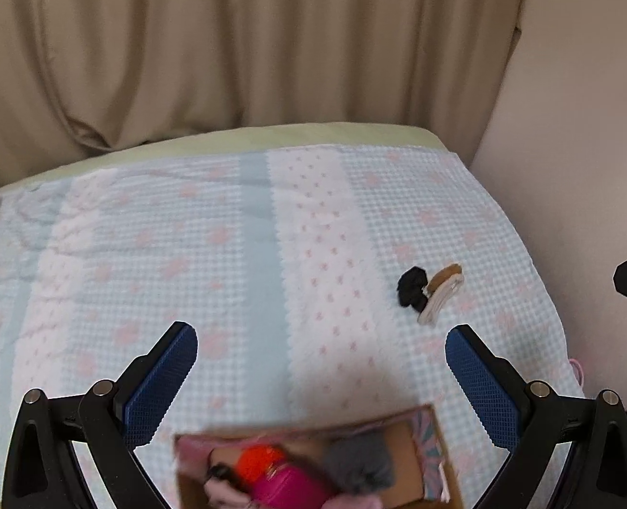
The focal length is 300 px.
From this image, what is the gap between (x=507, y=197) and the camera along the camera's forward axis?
777 mm

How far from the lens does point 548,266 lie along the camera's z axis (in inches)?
24.73

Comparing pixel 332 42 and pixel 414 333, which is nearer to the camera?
pixel 414 333

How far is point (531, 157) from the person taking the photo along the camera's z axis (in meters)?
0.646

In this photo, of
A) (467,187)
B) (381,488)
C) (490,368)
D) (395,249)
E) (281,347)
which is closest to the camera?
(490,368)

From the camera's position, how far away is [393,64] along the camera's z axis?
0.667 metres

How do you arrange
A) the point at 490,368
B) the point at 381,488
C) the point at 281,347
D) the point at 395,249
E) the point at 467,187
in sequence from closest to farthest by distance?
the point at 490,368 < the point at 381,488 < the point at 281,347 < the point at 395,249 < the point at 467,187

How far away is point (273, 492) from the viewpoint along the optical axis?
0.271 meters

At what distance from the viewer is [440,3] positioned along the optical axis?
518mm

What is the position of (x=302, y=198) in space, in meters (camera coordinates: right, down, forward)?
(-0.024, -0.123, 0.653)

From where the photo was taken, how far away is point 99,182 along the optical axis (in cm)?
65.5

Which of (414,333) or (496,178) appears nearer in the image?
(414,333)

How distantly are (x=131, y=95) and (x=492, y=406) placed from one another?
89.1cm

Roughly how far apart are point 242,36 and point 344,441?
844mm

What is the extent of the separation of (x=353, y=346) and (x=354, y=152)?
50.8 cm

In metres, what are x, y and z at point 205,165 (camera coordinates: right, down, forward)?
(-0.277, -0.224, 0.698)

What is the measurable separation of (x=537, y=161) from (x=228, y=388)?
2.995 feet

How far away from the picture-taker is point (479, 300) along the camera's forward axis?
0.520 meters

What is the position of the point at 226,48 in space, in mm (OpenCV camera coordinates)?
(-220, -509, 587)

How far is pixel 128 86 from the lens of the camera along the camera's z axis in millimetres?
564

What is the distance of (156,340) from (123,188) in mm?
437

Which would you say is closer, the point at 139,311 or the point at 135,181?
the point at 139,311

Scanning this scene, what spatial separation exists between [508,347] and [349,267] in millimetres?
358
